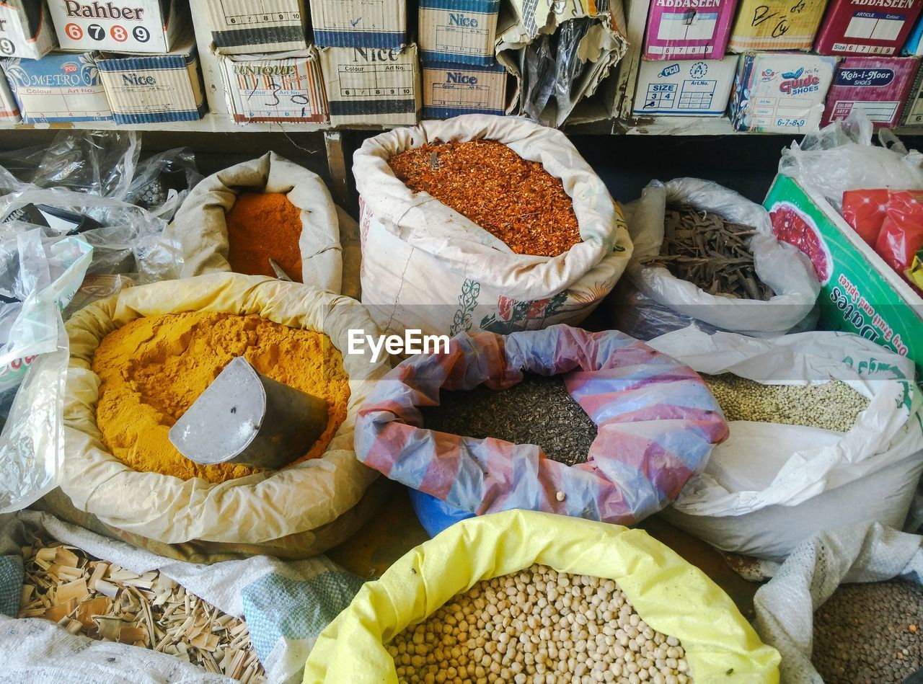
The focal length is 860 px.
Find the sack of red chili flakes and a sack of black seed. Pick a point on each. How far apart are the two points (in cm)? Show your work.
Sack of red chili flakes: pixel (474, 253), depth ≈ 97.8 cm
Sack of black seed: pixel (544, 424), depth ≈ 96.4 cm
Offset across the image ≈ 20.8 cm
Depth offset = 97.8 - 96.4 = 1.4 cm
Total distance = √(offset across the image² + depth offset²) = √(20.8² + 1.4²) = 20.8 cm
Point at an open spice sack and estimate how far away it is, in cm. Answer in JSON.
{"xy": [563, 588], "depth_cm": 82.6}
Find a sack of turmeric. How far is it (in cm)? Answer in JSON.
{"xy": [204, 500], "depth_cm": 86.3}
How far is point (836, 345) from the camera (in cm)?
103.2
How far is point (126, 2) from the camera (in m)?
1.08
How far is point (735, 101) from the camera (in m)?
1.20
